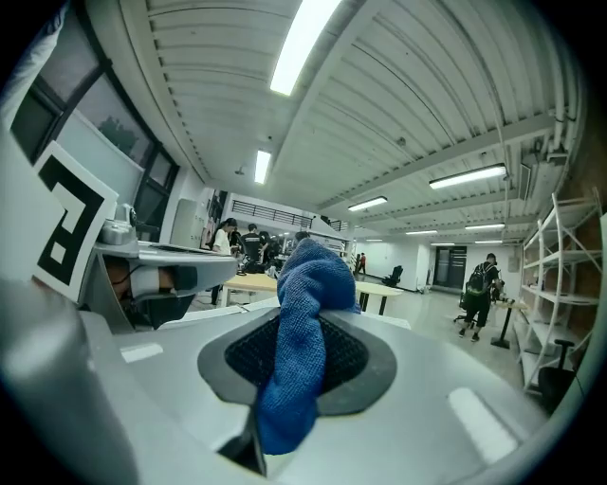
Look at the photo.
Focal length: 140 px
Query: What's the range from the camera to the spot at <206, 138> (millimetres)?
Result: 1900
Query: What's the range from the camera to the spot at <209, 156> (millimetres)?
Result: 2471
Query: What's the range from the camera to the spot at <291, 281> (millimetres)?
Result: 96
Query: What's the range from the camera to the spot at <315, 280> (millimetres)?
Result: 98
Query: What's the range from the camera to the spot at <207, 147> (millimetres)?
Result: 2145
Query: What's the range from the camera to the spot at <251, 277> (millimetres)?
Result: 1717
